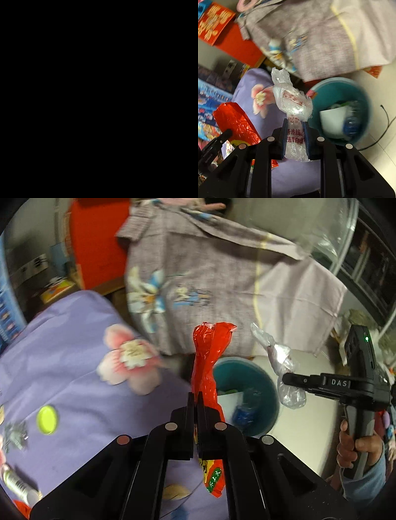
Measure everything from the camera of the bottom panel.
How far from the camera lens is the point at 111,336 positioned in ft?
0.911

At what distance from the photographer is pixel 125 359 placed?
27.2 cm

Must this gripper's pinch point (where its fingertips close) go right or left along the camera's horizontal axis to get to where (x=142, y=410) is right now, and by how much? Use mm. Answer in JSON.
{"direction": "left", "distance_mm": 87}

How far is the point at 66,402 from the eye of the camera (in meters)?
0.206

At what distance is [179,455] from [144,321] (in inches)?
20.20

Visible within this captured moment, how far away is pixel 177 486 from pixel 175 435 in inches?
7.26

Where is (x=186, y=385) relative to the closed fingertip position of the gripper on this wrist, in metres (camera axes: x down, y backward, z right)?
(0.014, -0.147, -0.014)

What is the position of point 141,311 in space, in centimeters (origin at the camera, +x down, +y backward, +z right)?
(-16.5, -48.9, -18.1)

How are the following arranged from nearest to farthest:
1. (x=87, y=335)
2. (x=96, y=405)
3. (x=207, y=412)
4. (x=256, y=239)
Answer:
(x=207, y=412)
(x=96, y=405)
(x=87, y=335)
(x=256, y=239)

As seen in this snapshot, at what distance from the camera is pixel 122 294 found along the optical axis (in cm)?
46.8

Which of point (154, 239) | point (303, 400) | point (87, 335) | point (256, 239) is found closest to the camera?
point (303, 400)

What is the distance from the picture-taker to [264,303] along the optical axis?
49.4 cm

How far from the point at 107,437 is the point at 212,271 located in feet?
1.965

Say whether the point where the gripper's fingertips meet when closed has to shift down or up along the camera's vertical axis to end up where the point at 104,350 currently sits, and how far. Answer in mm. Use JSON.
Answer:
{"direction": "up", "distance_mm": 51}

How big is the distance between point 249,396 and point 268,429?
0.446 feet

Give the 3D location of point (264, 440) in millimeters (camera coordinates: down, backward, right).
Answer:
(41, -63, 36)

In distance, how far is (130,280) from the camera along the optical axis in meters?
0.427

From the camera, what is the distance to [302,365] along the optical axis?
110.6 centimetres

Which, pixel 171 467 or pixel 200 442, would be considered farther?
pixel 171 467

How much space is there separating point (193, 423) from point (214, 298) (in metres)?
0.464

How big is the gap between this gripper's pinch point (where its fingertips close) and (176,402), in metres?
0.133

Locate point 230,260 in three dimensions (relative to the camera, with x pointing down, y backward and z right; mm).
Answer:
(-396, -506, 151)

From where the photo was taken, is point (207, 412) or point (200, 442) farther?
point (207, 412)

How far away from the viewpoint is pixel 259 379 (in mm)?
428

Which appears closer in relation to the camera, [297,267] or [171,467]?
[171,467]

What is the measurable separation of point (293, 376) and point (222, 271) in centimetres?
48.6

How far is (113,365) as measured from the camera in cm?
26.6
